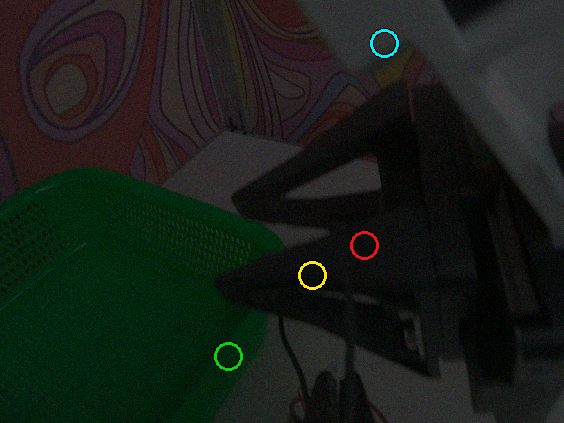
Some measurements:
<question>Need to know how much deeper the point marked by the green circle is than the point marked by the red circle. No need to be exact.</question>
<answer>23 centimetres</answer>
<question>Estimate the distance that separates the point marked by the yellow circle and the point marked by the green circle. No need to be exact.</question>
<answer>24 centimetres</answer>
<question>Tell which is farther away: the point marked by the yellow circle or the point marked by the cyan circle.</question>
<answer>The point marked by the yellow circle</answer>
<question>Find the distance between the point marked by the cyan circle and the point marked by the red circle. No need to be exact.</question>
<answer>6 centimetres</answer>
